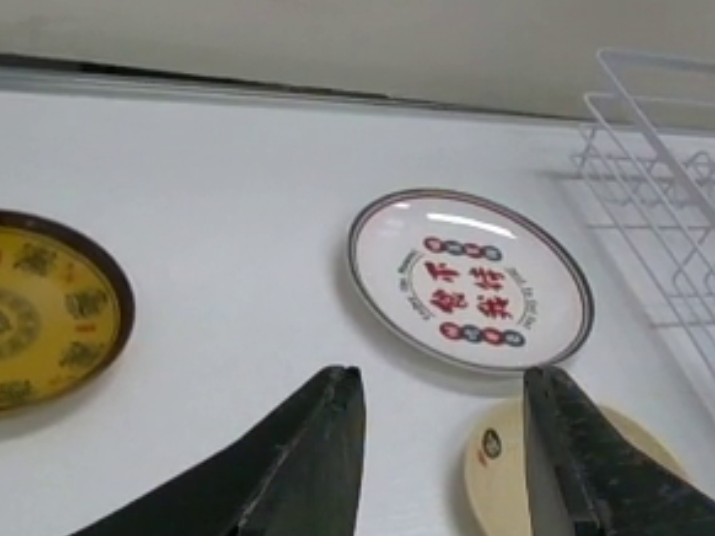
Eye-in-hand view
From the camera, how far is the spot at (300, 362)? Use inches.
22.5 inches
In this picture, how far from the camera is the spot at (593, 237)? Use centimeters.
75.1 centimeters
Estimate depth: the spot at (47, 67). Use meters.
0.748 meters
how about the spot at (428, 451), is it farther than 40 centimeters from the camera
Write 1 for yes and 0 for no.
1
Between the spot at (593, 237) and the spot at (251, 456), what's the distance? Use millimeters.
677 millimeters
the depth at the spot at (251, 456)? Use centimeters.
10.6 centimeters
